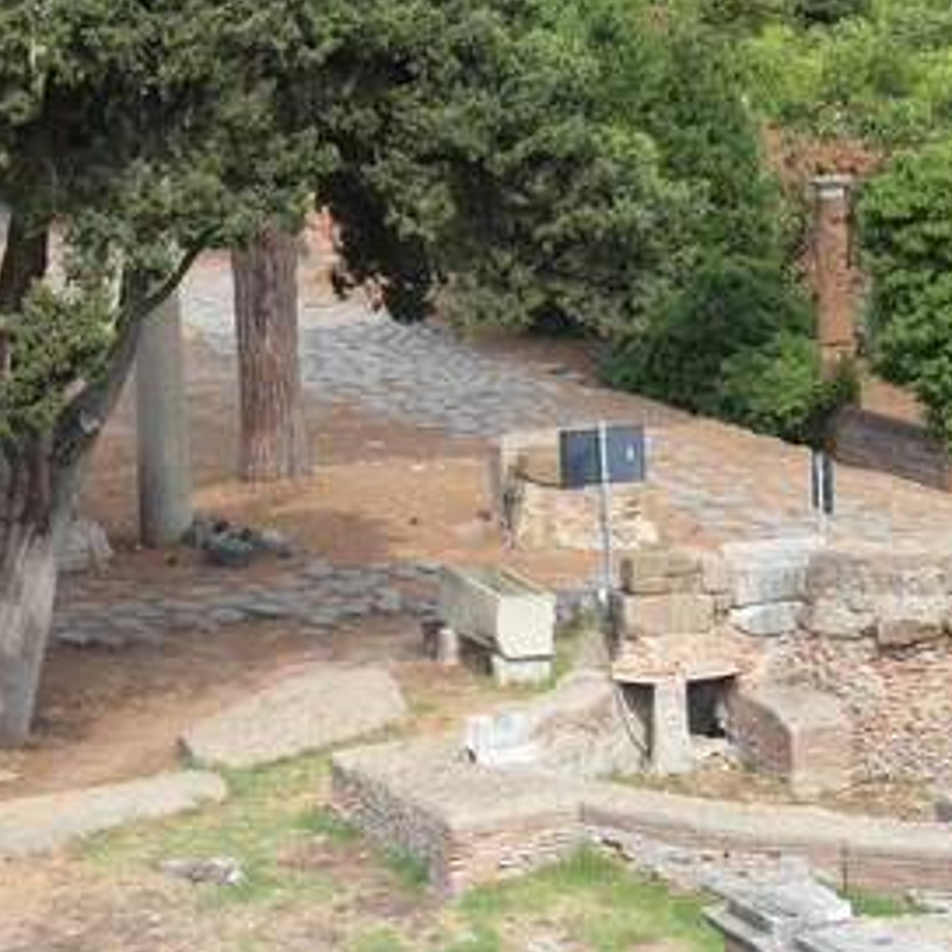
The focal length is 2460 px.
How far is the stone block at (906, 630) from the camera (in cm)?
1418.8
